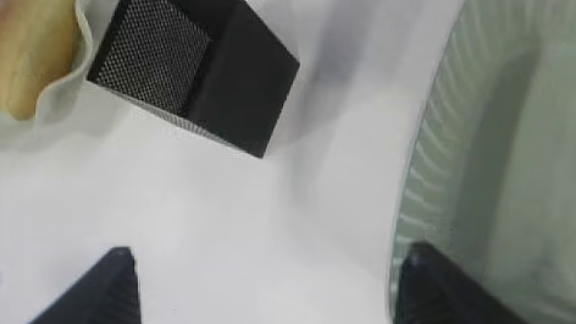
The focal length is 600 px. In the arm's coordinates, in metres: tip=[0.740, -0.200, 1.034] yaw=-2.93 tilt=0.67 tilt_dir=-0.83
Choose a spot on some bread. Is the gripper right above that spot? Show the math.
Bread: at (25, 43)
Spot straight below the gripper: (391, 237)
Error right in the picture ≈ -0.260 m
Error up in the picture ≈ 0.133 m
Picture right, in the arm's axes = (cos(yaw), sin(yaw)) = (cos(-2.93), sin(-2.93)) = (-0.978, -0.210)
Picture up, in the arm's axes = (-sin(yaw), cos(yaw)) = (0.210, -0.978)
Move = error right × picture right + error up × picture up = -0.260 × (-0.978, -0.210) + 0.133 × (0.210, -0.978) = (0.282, -0.075) m
Target = tip + move = (0.740, -0.200) + (0.282, -0.075) = (1.022, -0.275) m
Length of the move = √(0.282² + (-0.075)²) = 0.292 m
Lined up (within 0.02 m)? 0.292 ≥ 0.02, so no
